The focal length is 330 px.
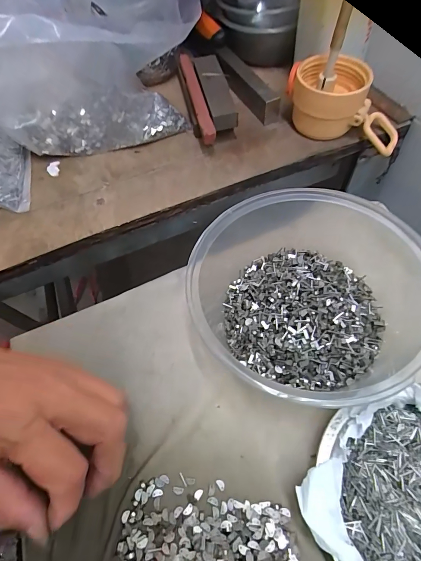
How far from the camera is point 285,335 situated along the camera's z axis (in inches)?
8.46

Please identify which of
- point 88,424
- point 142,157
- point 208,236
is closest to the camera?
point 88,424

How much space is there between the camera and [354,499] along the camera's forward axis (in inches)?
7.38

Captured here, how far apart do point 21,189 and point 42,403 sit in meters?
0.229

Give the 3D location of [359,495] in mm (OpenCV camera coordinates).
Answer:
(85, 123, 189)

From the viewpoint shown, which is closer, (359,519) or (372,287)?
(359,519)

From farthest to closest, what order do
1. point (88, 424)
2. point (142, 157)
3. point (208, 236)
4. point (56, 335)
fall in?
point (142, 157) > point (56, 335) > point (208, 236) > point (88, 424)

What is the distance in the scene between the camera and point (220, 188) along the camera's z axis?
296 millimetres

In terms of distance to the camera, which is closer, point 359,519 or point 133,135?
point 359,519

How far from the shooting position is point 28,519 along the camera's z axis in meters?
0.168

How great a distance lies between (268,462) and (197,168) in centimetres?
25.0

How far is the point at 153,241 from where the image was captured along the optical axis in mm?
346

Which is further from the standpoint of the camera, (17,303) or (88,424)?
(17,303)

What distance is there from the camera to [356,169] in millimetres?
335

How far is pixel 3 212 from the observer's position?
0.977 ft

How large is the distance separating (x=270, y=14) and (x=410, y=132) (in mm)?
179

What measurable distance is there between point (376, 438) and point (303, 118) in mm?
265

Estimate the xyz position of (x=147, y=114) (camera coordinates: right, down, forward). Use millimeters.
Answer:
(-63, -165, 329)

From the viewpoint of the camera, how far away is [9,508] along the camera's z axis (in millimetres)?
166

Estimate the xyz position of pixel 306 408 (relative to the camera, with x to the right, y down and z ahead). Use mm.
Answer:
(64, 86, 221)

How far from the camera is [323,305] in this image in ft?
0.709

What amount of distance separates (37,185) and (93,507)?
27.4cm

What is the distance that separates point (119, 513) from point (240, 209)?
20.0 cm
